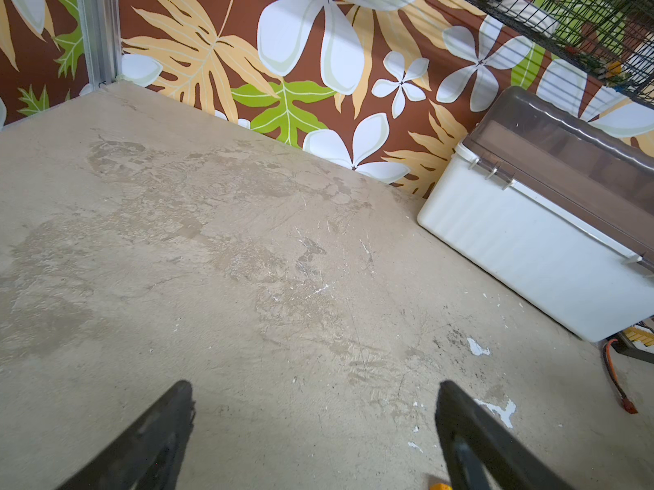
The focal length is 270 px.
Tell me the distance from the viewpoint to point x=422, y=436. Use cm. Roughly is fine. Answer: 24
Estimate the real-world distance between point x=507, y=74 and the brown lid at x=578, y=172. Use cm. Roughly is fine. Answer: 22
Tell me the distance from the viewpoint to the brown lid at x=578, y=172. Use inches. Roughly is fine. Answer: 14
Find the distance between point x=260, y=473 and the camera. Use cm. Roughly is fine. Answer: 18
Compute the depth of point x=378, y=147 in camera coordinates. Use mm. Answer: 559
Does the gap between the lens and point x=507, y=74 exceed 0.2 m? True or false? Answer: true
